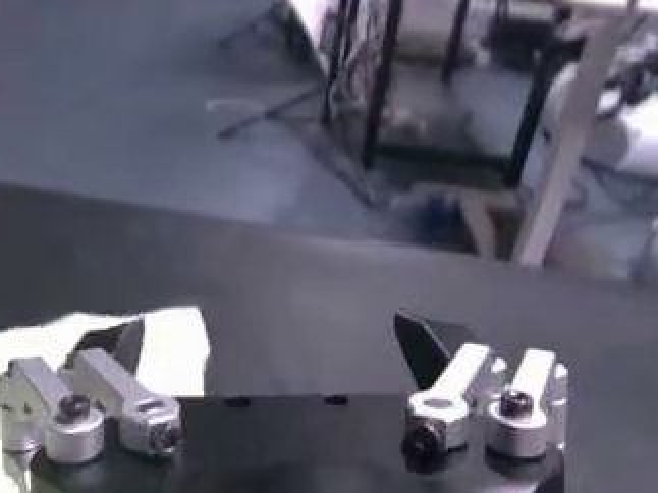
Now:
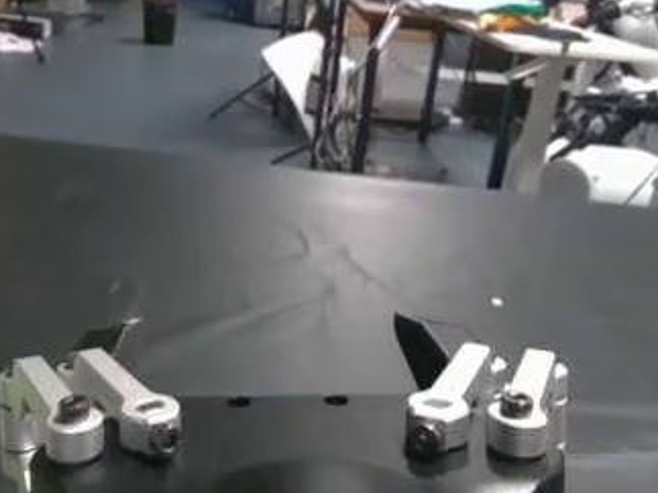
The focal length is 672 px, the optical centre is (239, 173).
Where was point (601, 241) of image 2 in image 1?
out of view
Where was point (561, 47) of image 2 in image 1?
[626, 0]
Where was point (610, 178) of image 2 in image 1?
[657, 132]
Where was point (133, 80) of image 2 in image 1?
[138, 2]
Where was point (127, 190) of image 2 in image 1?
[26, 292]
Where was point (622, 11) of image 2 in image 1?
out of view
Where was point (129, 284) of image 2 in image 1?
out of view
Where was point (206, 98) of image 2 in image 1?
[216, 24]
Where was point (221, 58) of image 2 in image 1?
out of view
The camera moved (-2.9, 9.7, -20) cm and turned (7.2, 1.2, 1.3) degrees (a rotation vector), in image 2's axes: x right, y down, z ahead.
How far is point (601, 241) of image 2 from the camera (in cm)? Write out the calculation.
Match in image 1: out of view, so can't triangulate
Depth ≈ 52.7 cm
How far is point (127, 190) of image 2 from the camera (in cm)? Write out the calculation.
Match in image 1: (26, 292)
Lens distortion: small
Without the rotation = (26, 292) rotated by (-7.2, -1.2, -1.3) degrees = (7, 388)
Disparity in y = 388 - 190 = 198 px
Pixels from centre = 388 - 173 = 215 px
Depth = (focal length * move down - pixels from centre * move ahead) / disparity = (672 * 9.7 - 215 * (-20)) / 198 = (6518.4 - (-4300)) / 198 = 10818.4 / 198 = 54.6 cm
